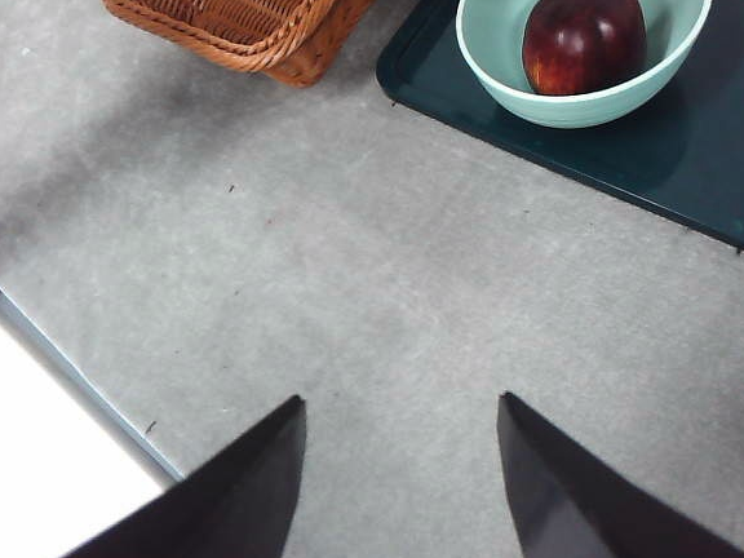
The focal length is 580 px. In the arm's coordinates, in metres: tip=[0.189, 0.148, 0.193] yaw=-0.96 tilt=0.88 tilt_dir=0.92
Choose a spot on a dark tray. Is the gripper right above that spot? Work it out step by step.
Dark tray: pixel (705, 158)
Going straight down, the gripper lands at: (528, 492)
Offset right in the image ≈ 0.104 m
Offset up in the image ≈ 0.155 m
Image right, in the arm's axes = (cos(yaw), sin(yaw)) = (cos(-0.96), sin(-0.96)) = (0.574, -0.819)
Image up, in the arm's axes = (-sin(yaw), cos(yaw)) = (0.819, 0.574)
Move = offset right × image right + offset up × image up = 0.104 × (0.574, -0.819) + 0.155 × (0.819, 0.574) = (0.187, 0.004) m
Goal = tip + move = (0.189, 0.148) + (0.187, 0.004) = (0.376, 0.152) m
Distance to move = √(0.187² + 0.004²) = 0.187 m
Lined up (within 0.02 m)? 0.187 ≥ 0.02, so no
